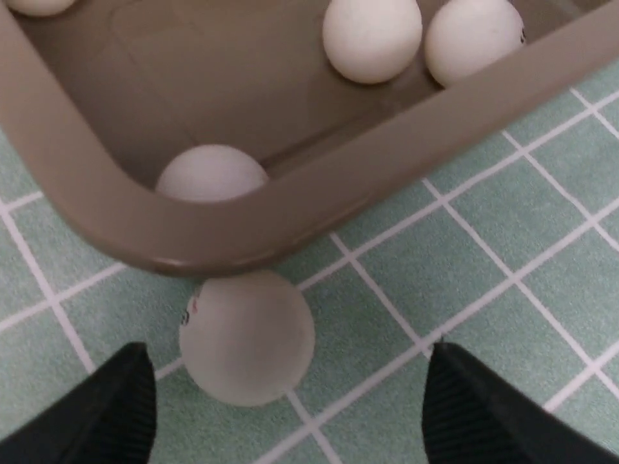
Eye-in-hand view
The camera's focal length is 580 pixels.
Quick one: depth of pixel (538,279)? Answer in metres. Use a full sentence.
The camera is separated from pixel (538,279) by 0.228 metres.
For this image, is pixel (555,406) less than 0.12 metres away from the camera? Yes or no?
No
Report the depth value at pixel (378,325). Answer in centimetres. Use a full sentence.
Pixel (378,325) has a depth from the camera of 20.6 centimetres.
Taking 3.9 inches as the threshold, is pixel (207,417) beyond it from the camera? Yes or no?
Yes
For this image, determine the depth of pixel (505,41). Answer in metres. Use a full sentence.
From where the picture was taken, pixel (505,41) is about 0.234 metres away.
